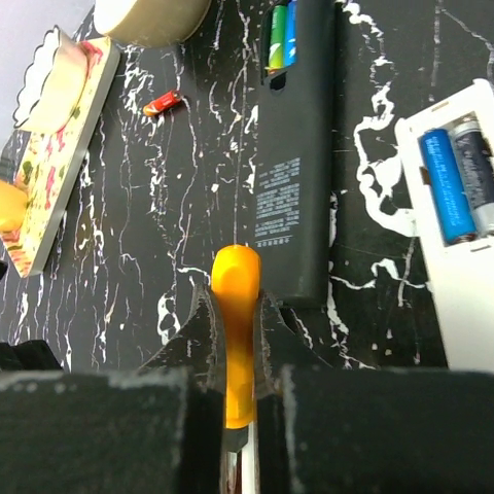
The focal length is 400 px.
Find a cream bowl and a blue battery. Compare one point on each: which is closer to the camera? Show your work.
Cream bowl: pixel (55, 79), depth ≈ 47.4 cm
Blue battery: pixel (457, 225), depth ≈ 13.6 cm
Comparison: 13.6 < 47.4
Closer to the camera: blue battery
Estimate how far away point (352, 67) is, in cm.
21.0
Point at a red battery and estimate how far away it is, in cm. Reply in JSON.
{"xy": [171, 98], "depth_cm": 32.8}
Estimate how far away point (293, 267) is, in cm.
18.6
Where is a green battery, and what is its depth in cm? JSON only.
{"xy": [277, 46], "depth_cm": 22.6}
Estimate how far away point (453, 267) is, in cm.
13.3
